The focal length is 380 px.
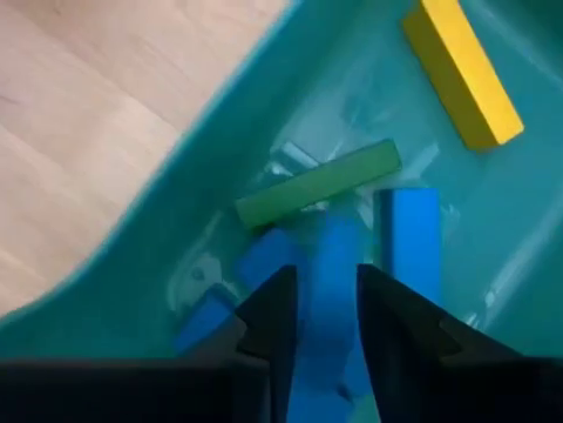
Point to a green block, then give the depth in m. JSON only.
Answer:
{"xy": [317, 182], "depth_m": 0.167}

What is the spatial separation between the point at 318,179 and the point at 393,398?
4.16 inches

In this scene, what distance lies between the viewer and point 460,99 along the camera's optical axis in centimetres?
17.7

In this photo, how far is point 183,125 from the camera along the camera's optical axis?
0.602 ft

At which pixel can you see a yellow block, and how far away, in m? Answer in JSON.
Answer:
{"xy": [462, 71], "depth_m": 0.168}

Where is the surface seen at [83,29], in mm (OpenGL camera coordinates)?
(-91, 84, -177)

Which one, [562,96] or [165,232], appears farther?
[562,96]

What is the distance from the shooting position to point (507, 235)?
198 millimetres

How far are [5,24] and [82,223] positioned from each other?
0.315 ft

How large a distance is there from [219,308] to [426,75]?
152 millimetres

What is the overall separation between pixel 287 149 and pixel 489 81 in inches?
3.82

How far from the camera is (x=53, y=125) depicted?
6.99 inches

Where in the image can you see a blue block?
(331, 254)

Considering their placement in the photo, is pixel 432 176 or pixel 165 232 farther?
pixel 432 176

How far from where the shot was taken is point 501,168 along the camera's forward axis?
0.644 ft

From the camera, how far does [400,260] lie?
6.75 inches

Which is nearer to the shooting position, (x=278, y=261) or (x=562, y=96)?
(x=278, y=261)

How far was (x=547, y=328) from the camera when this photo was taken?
0.173m

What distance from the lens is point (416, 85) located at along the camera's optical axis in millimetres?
190

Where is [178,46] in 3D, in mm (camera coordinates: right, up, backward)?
(-49, 78, -181)
